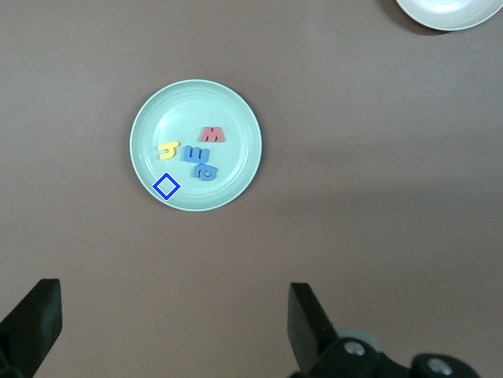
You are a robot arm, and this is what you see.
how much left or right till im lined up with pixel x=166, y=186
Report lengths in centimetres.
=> Left: 4.3 cm.
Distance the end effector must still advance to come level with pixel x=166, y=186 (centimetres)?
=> 44.3 cm.
